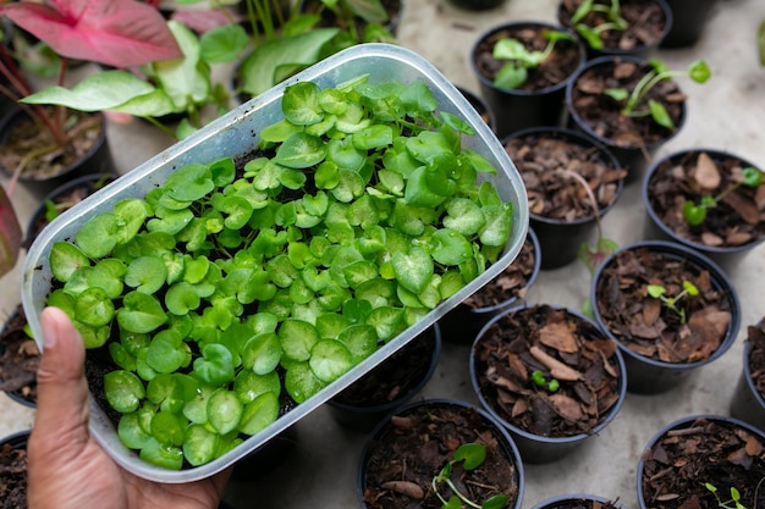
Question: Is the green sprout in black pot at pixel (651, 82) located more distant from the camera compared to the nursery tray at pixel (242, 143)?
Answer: yep

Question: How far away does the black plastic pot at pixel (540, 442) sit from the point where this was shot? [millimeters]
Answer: It's about 627 millimeters away.

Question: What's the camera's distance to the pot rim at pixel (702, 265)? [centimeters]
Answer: Its depth is about 69.7 centimeters.

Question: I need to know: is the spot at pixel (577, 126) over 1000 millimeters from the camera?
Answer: nope

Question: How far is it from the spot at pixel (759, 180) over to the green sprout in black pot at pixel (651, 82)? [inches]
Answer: It's about 4.2 inches.

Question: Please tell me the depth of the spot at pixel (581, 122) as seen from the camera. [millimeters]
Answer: Close to 760 millimeters.

